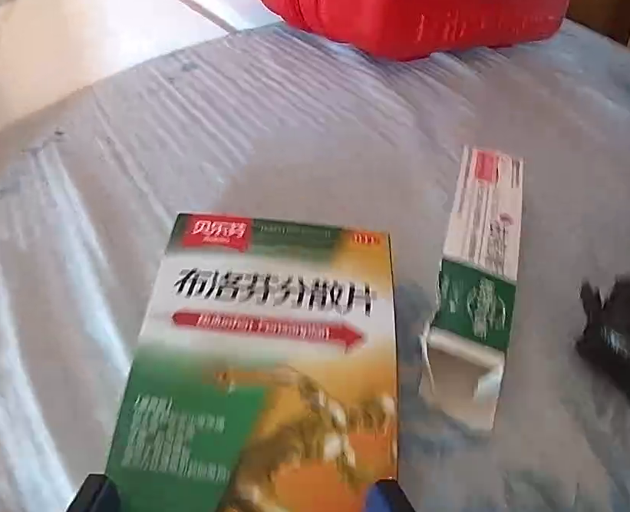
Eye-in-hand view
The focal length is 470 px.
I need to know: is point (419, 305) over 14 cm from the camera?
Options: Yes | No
Yes
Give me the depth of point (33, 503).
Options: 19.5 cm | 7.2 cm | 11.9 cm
11.9 cm
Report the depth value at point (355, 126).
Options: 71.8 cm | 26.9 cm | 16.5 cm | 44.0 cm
26.9 cm
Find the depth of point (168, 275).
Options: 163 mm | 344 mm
163 mm
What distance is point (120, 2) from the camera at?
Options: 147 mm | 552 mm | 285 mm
285 mm
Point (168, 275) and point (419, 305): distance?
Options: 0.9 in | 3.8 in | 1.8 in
3.8 in
